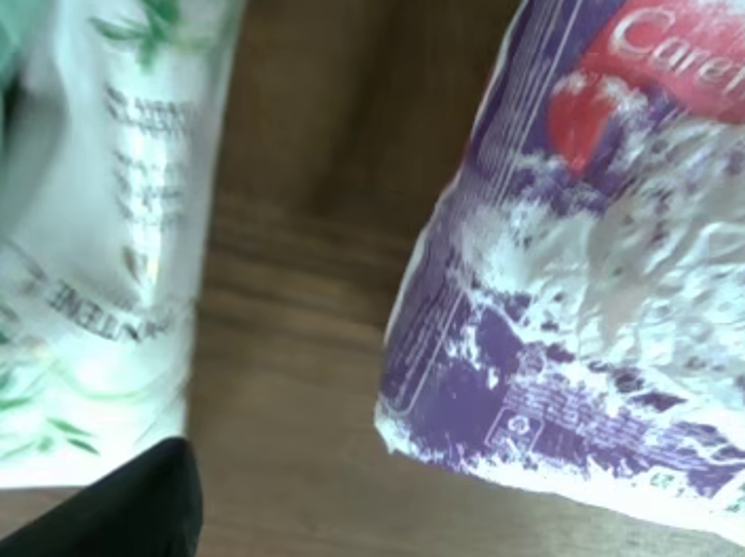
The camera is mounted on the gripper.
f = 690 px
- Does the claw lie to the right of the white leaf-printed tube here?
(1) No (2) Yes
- 2
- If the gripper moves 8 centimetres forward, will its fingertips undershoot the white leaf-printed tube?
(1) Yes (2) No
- 2
